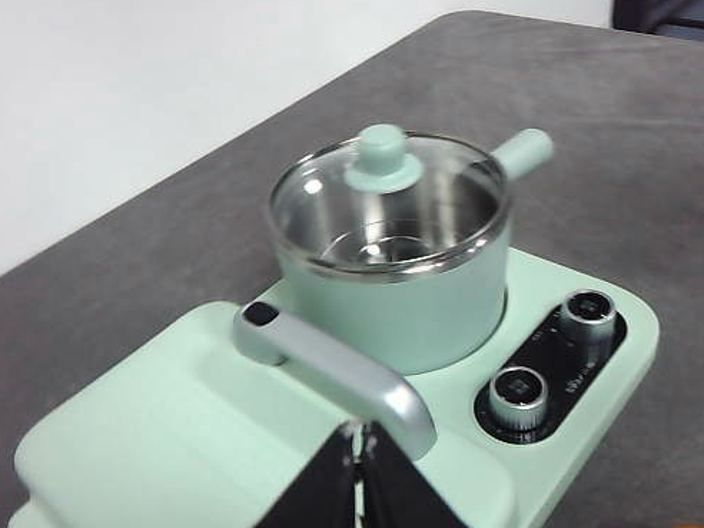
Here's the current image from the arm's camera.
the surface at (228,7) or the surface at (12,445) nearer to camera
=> surface at (12,445)
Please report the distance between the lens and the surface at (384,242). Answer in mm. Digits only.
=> 477
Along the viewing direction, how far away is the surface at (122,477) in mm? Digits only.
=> 349
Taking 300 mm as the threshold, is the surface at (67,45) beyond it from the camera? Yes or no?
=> yes
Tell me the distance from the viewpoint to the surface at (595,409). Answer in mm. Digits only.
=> 375
